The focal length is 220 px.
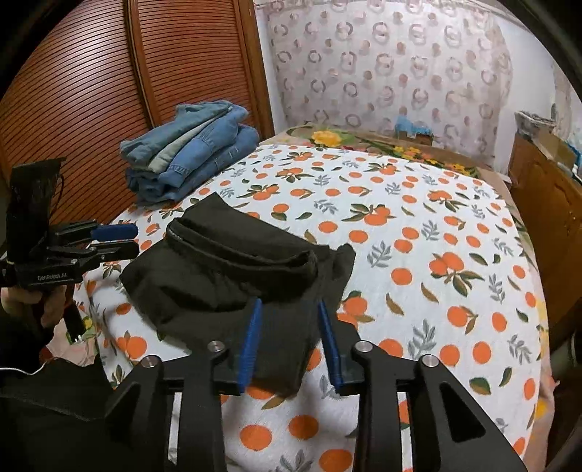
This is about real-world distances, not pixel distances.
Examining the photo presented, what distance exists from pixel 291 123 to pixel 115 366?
2.46 metres

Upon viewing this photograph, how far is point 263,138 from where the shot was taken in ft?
4.65

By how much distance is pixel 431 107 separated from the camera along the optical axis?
4.383 feet

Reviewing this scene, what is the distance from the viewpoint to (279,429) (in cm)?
11.5

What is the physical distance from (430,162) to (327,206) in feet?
3.39

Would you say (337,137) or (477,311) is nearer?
(477,311)

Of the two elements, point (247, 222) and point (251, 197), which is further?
point (251, 197)

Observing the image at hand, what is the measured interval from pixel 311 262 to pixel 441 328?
0.12m

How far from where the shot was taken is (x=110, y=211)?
0.70 m

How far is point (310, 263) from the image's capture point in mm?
172

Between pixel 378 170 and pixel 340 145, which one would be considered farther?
pixel 340 145

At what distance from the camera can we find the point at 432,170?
13.01 inches

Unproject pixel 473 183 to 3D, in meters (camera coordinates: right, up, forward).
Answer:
(0.331, 0.116, 0.292)

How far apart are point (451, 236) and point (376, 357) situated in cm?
22.5

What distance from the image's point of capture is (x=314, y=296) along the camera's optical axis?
171 millimetres

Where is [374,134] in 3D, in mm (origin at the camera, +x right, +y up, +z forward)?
(561, 744, 1269)

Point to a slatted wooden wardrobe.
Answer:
[91, 91]

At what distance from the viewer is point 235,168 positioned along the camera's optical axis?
0.41m
